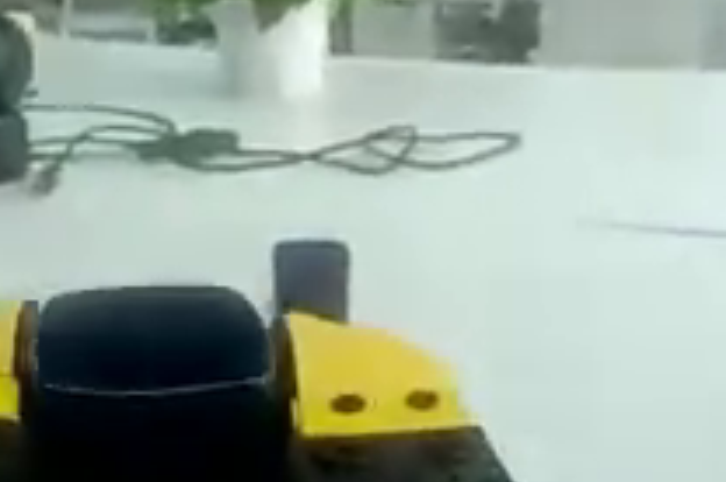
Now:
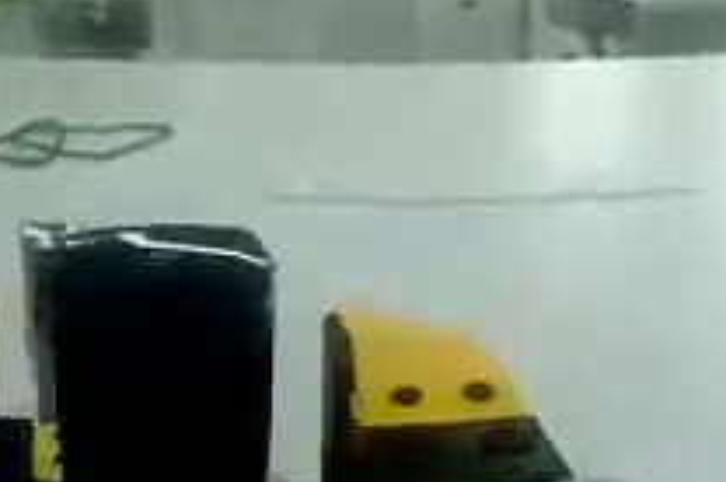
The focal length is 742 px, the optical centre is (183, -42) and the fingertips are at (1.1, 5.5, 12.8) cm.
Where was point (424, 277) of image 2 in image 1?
[711, 322]
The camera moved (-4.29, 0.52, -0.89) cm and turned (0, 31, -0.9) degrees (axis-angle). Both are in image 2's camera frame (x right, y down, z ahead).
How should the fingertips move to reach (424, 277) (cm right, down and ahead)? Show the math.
Match in image 1: (711, 322)
Lens distortion: too large to triangulate
Estimated depth ≈ 32.9 cm
Right of the camera ≈ 11.9 cm
Down from the camera ≈ 15.8 cm
Offset = (right, down, depth) − fingertips = (11.9, 15.8, 32.9) − (1.1, 5.5, 12.8) = (10.8, 10.3, 20.1) cm
Between the fingers? no
